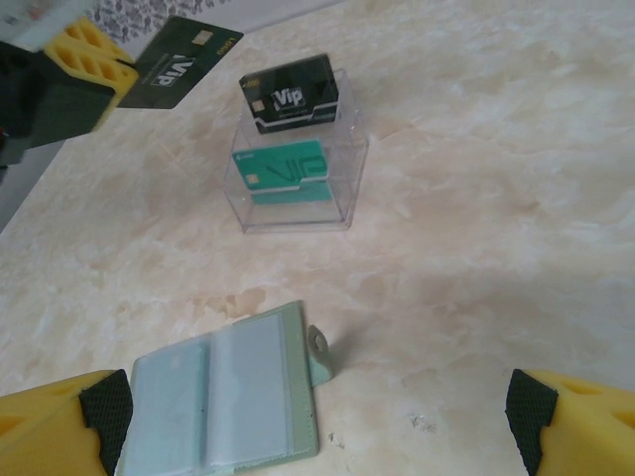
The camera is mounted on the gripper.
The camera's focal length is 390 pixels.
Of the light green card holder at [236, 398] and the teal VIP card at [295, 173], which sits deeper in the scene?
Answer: The teal VIP card
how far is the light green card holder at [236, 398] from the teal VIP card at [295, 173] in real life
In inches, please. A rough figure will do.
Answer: 7 inches
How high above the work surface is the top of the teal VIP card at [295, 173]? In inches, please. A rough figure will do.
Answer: 2 inches
